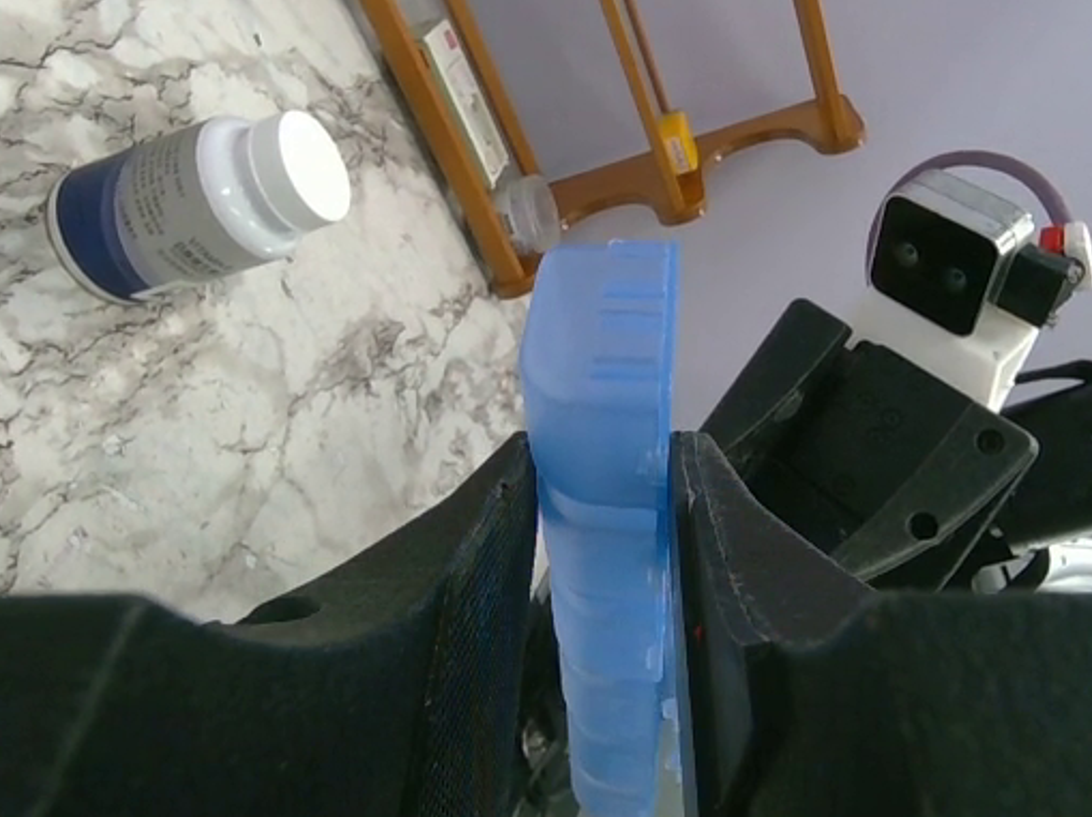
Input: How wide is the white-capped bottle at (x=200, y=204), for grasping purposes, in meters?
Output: 0.048m
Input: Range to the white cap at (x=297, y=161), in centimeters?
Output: 26.9cm
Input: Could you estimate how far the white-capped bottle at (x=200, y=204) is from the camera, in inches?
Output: 10.4in
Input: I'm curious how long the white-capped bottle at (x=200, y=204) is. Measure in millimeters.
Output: 95mm
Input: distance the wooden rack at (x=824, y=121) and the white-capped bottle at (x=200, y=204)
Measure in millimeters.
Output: 516mm
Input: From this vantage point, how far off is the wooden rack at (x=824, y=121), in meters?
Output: 0.672m
